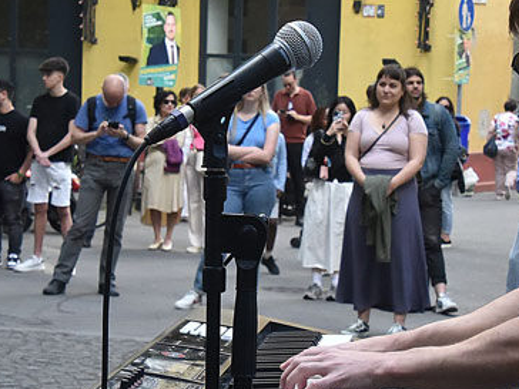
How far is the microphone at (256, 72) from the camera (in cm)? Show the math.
Edges: (148, 145), (307, 22)
True size across the line of sight ≈ 39.9 cm
Size in the image = sqrt((307 - 148)^2 + (145 - 22)^2) = 201 px
Focal length ≈ 1160 px
Distance = focal length * true size / size in the image = 1160 * 39.9 / 201 = 230.3 cm
